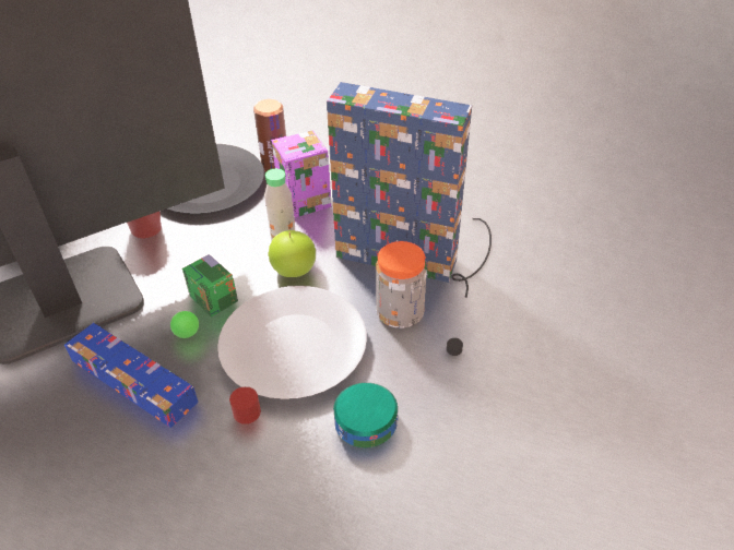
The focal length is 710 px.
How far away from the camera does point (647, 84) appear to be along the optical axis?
62.61 inches

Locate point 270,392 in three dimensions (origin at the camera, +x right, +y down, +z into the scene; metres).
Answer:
(-0.130, 0.159, 0.980)

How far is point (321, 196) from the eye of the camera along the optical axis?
4.142 ft

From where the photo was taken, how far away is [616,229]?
123.5 cm

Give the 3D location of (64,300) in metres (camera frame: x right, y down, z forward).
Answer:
(-0.448, 0.038, 1.095)

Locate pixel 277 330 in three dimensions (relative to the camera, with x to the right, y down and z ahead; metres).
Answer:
(-0.132, 0.082, 1.077)

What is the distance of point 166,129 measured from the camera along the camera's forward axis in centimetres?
104.1

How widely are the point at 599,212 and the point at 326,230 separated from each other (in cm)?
49.2

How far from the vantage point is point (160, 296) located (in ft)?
3.730

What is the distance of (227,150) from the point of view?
1.391 m

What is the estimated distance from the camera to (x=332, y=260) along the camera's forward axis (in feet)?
3.903

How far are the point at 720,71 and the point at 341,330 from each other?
1178mm

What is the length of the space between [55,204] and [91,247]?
20.8cm

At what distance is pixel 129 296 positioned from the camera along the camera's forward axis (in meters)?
1.124

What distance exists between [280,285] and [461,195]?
322mm

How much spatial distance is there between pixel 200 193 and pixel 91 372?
313 mm

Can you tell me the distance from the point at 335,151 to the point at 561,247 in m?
0.433

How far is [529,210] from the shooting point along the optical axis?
4.187 feet
